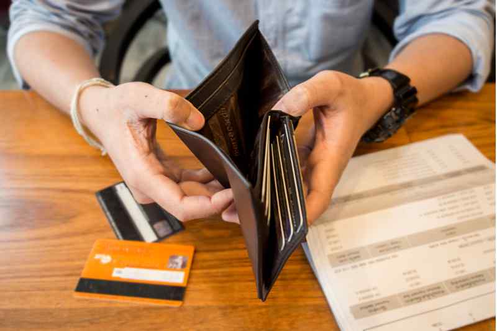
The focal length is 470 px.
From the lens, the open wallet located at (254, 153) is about 305 mm away.
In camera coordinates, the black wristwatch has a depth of 419 mm.
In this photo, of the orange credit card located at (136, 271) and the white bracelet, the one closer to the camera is the orange credit card.
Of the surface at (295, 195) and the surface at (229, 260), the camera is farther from the surface at (229, 260).
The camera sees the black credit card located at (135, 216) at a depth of 373 mm.
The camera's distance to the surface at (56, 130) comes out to 429 mm.
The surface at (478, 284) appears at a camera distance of 337 mm.
